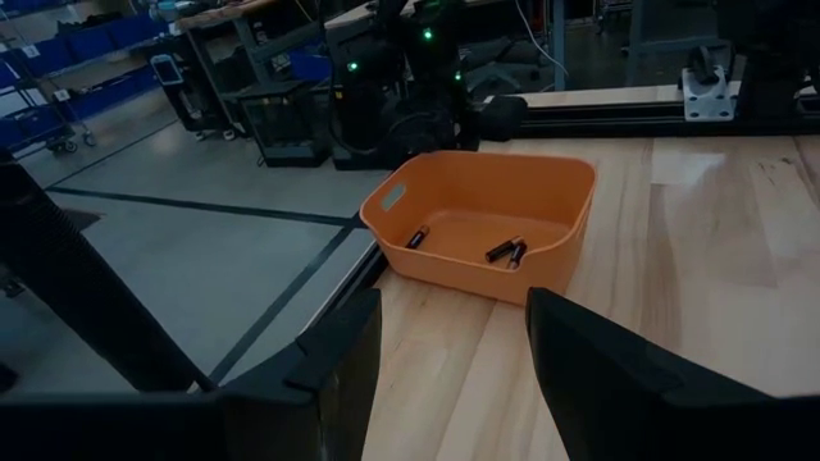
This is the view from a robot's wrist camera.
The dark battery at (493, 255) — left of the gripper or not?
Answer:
No
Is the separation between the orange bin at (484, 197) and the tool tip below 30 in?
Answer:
Yes
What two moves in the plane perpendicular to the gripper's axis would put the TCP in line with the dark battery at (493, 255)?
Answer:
Right by 0.070 m; down by 0.107 m
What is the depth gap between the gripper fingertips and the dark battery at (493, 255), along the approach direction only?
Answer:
Approx. 0.289 m
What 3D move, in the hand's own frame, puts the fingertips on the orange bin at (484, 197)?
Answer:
Right by 0.069 m; down by 0.065 m; forward by 0.356 m
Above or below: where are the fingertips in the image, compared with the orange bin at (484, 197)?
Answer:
Below
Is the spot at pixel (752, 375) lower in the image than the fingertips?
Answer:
Yes
